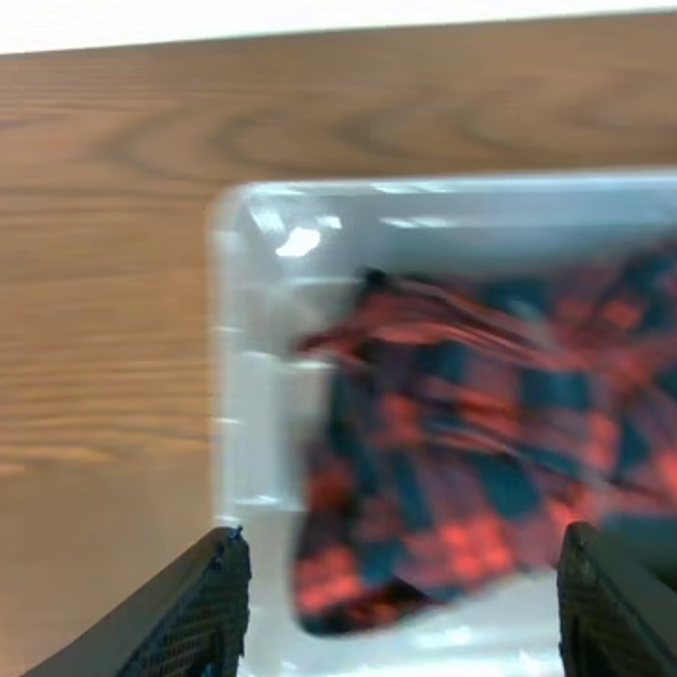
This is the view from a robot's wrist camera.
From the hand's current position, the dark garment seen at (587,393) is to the right.
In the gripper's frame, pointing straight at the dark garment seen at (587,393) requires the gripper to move down.
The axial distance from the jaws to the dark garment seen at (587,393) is 23.3 cm.
